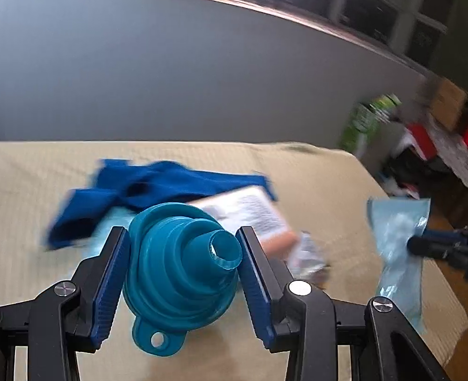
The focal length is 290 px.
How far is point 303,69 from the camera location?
2.393 feet

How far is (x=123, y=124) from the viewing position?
0.647 m

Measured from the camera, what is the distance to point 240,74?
2.197ft

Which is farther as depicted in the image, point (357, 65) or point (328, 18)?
point (328, 18)

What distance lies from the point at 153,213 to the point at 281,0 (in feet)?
5.105

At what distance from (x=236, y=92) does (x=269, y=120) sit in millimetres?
146

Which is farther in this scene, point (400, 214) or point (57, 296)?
point (400, 214)

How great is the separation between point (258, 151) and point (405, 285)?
0.322 metres

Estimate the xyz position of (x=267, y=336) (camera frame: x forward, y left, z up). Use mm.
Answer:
(75, -11, -42)

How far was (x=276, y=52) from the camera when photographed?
2.175 feet

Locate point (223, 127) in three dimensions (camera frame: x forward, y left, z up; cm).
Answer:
(76.4, 2.7, 16.9)

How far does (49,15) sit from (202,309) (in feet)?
1.961

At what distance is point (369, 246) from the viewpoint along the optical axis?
1.258 feet

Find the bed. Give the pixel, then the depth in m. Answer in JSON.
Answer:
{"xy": [215, 376], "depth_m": 0.203}

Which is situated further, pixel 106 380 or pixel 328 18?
pixel 328 18

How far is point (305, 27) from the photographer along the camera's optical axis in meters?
0.637

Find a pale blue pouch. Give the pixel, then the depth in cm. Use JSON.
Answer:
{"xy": [398, 255], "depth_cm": 21.9}

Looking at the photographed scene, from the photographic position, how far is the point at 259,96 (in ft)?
2.420

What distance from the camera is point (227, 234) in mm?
109
